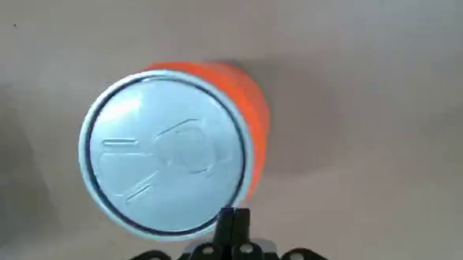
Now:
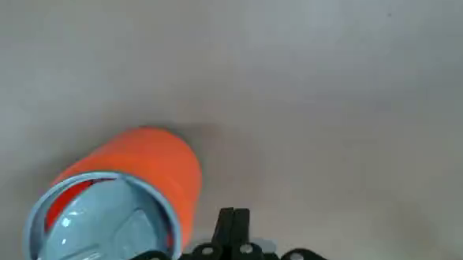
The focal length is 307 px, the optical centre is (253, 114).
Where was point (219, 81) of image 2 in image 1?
[296, 9]
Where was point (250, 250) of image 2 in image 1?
on the gripper
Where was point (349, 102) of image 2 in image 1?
[461, 31]
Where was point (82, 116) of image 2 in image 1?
[147, 54]
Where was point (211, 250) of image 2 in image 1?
on the gripper
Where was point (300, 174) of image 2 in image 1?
[395, 123]
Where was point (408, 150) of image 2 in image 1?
out of view
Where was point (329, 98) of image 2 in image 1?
[433, 27]
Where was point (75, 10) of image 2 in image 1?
out of view
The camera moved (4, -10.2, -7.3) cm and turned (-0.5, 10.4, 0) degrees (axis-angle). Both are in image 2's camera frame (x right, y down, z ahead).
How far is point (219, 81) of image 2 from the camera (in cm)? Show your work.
In image 1: (296, 9)
Lens distortion: small
With the camera's turn undone = (296, 9) rotated by (0.5, -10.4, 0) degrees = (240, 7)
Disparity in y = 7 − 81 = -74 px
Pixels from centre = 7 − 114 = -107 px
Depth = (focal length × move down − pixels from centre × move ahead) ÷ disparity = (307 × (-10.2) − (-107) × (-7.3)) ÷ (-74) = (-3131.4 − 781.1) ÷ (-74) = -3912.5 ÷ (-74) = 52.9 cm
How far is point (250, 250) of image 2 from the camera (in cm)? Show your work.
In image 1: it moves with the camera, so can't triangulate
Depth ≈ 10.7 cm
